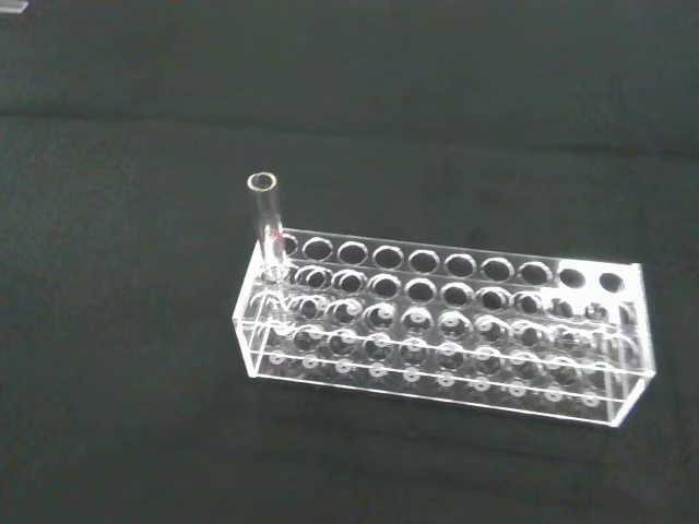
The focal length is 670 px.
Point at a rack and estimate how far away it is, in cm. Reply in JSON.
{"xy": [438, 328], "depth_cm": 43.4}
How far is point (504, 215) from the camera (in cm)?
55.8
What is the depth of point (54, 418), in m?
0.45
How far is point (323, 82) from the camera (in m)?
0.67
